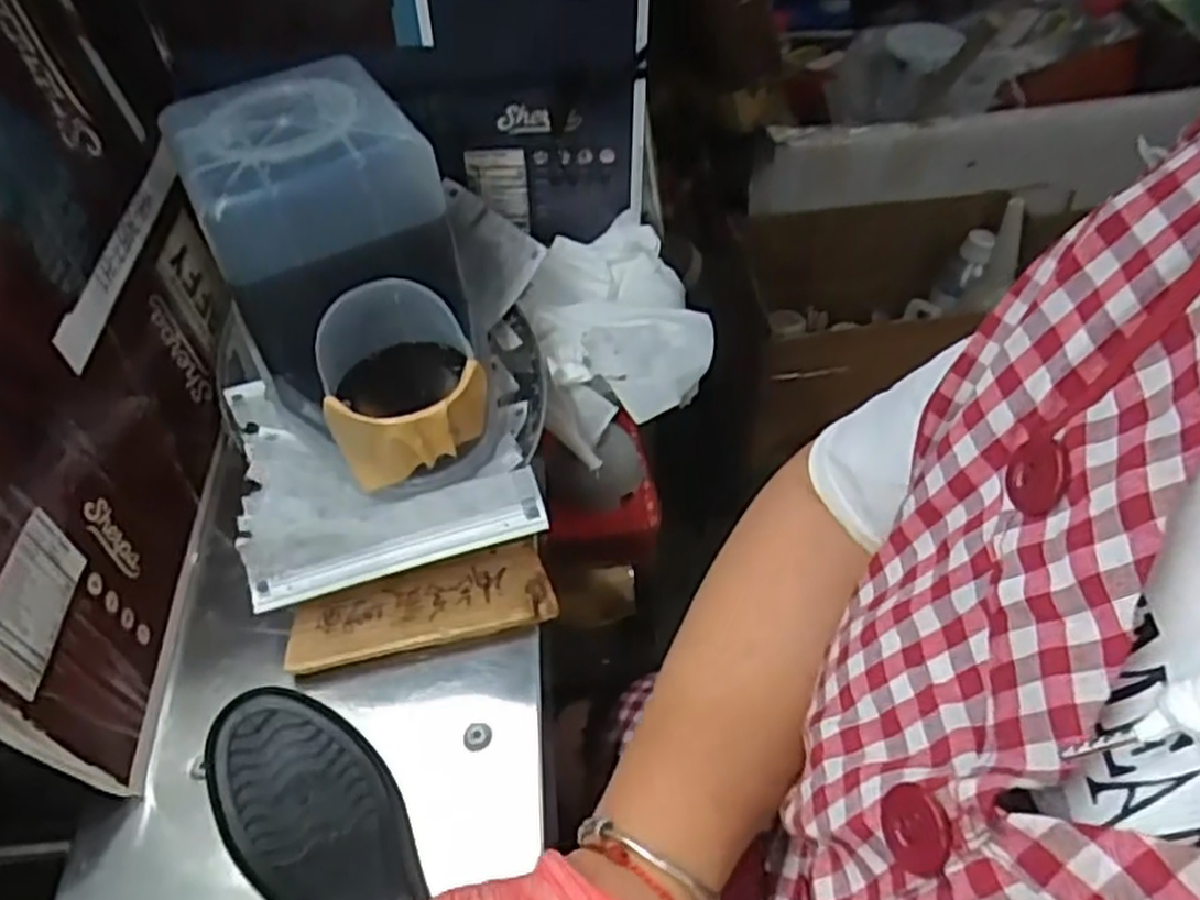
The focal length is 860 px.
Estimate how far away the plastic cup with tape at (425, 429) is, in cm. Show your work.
Opposite edges: (351, 289), (438, 463)
Physical span ≈ 11.1 cm
Span in the image = √((438 - 351)² + (463 - 289)²) = 195 px
Depth = focal length · physical span / span in the image = 860 · 11.1 / 195 = 49.0 cm
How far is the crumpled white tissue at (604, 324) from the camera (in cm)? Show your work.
Opposite edges: (554, 239), (666, 412)
Physical span ≈ 15.6 cm
Span in the image = √((666 - 554)² + (412 - 239)²) = 206 px
Depth = focal length · physical span / span in the image = 860 · 15.6 / 206 = 65.1 cm
